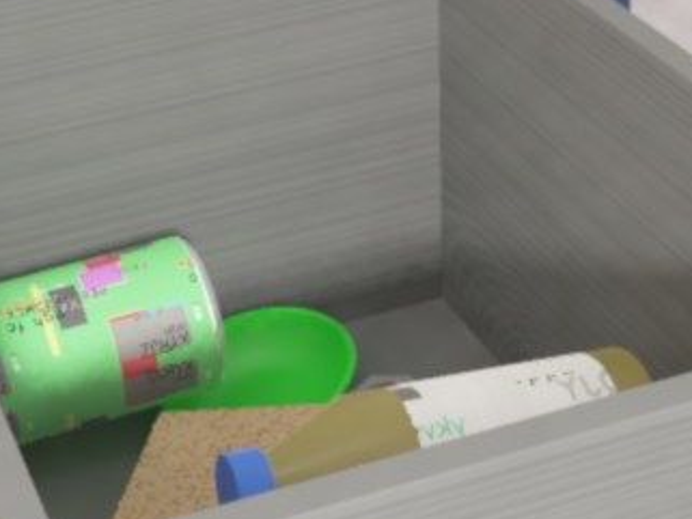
Prompt: What's the range from the camera to the can at (98, 337)? (in cm)
Response: ~76.3 cm

Prompt: What's the range from the camera to pixel (82, 250)? (in cm)
Response: ~82.8 cm

Prompt: What's the range from the camera to pixel (565, 334)? (in cm)
Response: ~78.9 cm

Prompt: What's the range from the camera to pixel (240, 278)? (in cm)
Response: ~87.0 cm

